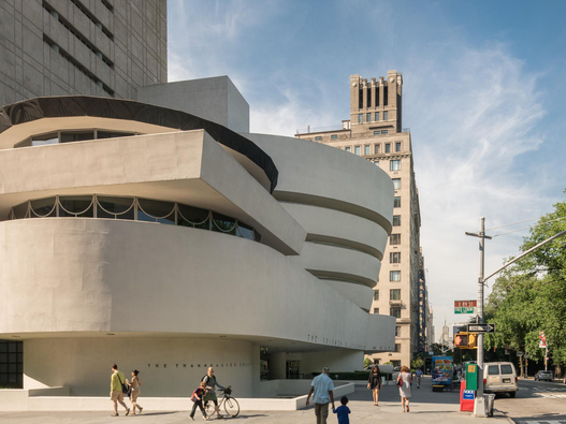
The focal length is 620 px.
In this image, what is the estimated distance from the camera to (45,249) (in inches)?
961

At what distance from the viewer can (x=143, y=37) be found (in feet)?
190

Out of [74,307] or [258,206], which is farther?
[258,206]

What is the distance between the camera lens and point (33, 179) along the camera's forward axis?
24.7m

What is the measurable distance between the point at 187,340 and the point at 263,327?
138 inches

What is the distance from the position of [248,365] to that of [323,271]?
53.0ft

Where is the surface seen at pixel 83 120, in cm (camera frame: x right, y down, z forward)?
(-846, -389, 2695)

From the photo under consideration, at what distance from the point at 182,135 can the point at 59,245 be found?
21.0 feet

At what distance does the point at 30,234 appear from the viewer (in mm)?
24530

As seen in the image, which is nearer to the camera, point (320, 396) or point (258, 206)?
point (320, 396)

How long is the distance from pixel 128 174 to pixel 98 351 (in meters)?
8.59

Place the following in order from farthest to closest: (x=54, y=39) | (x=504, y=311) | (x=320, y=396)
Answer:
(x=504, y=311)
(x=54, y=39)
(x=320, y=396)

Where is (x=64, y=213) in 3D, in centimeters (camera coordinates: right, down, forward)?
(-868, 3, 2548)

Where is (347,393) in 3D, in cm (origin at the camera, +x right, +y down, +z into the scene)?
(335, 939, 3247)

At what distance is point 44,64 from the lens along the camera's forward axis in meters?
41.9

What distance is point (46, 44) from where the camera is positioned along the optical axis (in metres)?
42.4

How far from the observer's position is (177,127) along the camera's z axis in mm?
28244

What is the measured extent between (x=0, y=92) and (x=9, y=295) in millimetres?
16729

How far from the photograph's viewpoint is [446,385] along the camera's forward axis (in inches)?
1579

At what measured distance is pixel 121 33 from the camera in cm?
5389

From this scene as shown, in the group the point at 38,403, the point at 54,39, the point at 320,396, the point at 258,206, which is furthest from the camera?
the point at 54,39

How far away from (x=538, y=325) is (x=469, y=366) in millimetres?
47266

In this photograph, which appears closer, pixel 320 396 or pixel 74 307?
pixel 320 396
